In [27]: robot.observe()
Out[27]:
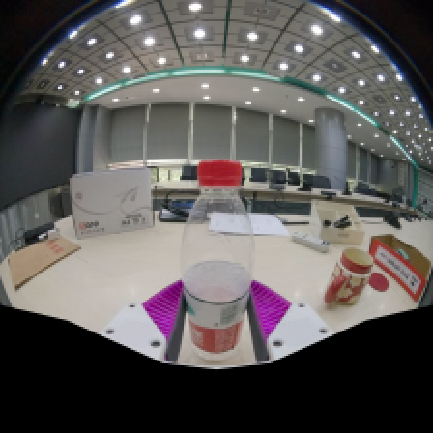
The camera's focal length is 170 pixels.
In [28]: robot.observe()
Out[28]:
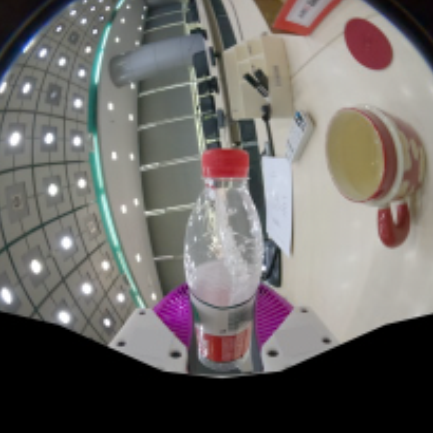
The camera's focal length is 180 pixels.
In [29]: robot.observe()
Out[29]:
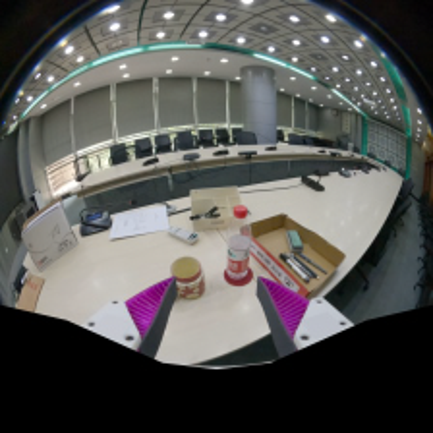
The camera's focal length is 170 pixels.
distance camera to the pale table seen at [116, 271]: 0.50 m.
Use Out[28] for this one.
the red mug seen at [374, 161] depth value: 0.09 m.
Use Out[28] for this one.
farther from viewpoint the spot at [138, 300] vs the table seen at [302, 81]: The spot at [138, 300].
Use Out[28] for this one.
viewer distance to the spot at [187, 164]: 5.06 m.
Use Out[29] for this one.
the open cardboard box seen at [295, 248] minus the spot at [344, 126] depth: -5.30 m.
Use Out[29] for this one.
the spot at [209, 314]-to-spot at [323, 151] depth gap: 2.46 m.
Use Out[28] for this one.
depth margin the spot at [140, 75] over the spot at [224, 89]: 1.69 m.
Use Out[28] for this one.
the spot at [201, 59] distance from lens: 2.37 m.
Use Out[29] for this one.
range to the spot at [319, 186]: 1.03 m.
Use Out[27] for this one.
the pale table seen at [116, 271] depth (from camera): 0.32 m.
